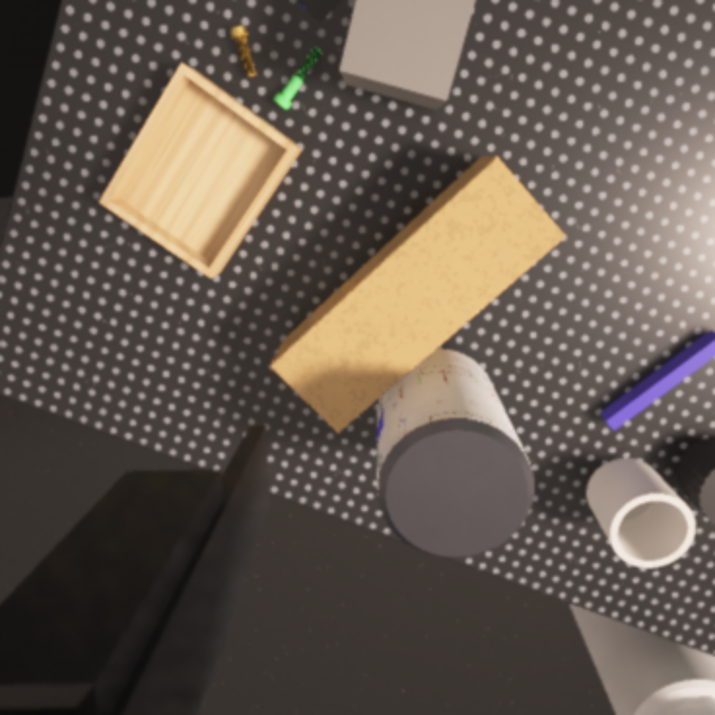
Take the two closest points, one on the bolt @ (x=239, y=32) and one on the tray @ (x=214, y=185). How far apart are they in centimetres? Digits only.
1.4

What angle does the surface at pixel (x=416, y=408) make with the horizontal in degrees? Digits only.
90

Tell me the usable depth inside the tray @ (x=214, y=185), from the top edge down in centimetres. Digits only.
1.4

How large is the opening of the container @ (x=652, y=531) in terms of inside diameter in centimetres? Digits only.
4.2

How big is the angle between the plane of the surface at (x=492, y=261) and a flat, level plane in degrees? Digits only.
0

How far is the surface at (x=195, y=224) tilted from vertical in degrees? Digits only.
90

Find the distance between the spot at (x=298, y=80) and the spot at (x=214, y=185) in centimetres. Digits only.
7.7

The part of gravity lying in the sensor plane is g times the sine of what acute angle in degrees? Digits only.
19

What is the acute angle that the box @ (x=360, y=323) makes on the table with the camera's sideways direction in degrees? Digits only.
44

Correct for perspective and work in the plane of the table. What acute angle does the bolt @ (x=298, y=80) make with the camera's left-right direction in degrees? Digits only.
53

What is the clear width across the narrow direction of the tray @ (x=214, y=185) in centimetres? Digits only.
6.7

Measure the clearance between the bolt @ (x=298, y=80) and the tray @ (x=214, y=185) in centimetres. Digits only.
1.3

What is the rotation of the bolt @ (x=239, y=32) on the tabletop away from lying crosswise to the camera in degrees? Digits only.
74

